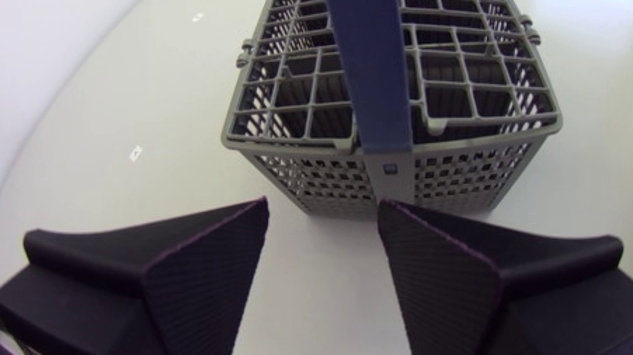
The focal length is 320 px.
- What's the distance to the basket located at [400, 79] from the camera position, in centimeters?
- About 8.7 centimeters.
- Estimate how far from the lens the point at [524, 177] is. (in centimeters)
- About 20.5 centimeters.
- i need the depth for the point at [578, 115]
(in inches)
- About 8.0 inches.
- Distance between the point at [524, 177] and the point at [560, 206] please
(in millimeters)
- About 39 millimeters.
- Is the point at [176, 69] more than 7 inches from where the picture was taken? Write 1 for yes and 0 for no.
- 1
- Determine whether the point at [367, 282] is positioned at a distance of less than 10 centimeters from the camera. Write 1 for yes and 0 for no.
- 0
